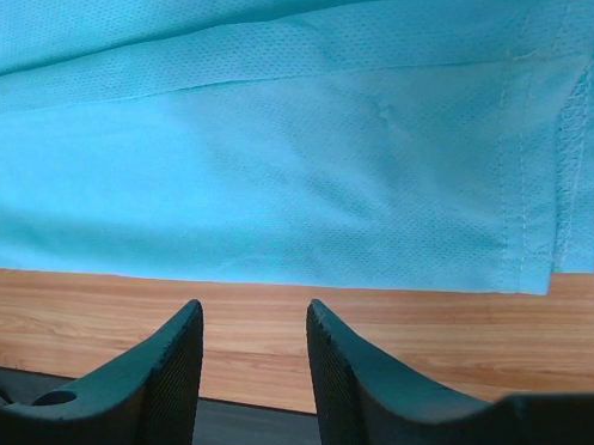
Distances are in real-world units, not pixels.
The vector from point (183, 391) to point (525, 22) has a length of 12.4 centimetres.
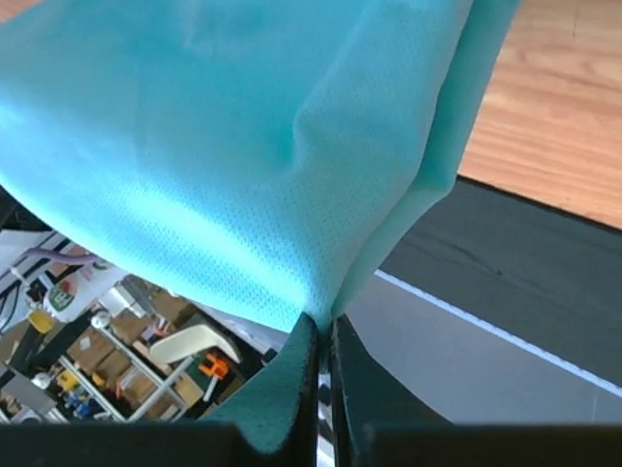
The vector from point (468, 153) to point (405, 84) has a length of 11.8 centimetres.
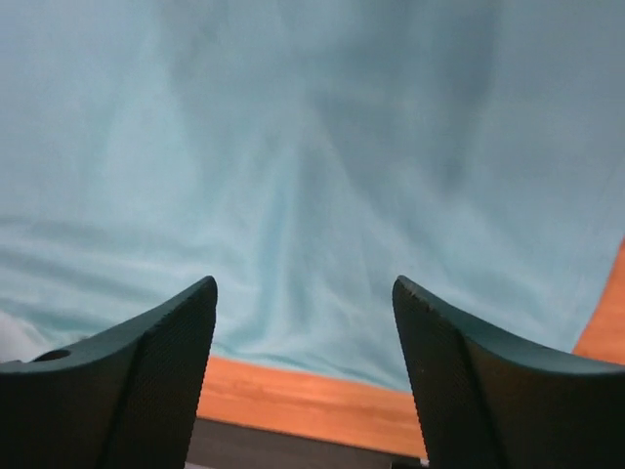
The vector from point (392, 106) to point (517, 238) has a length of 9.1 centimetres.
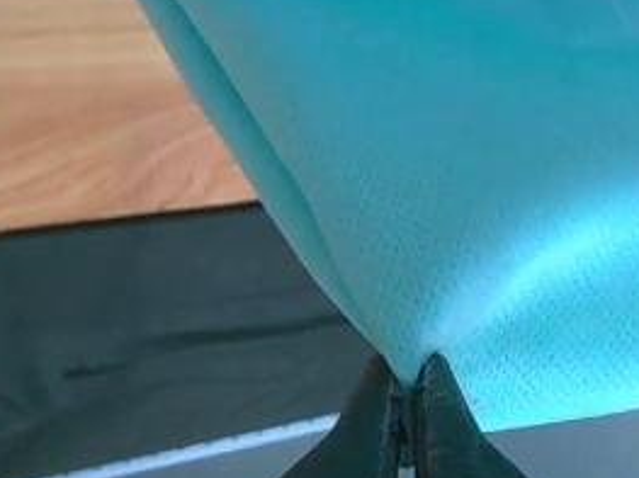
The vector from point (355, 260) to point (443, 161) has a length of 2.7 centimetres.
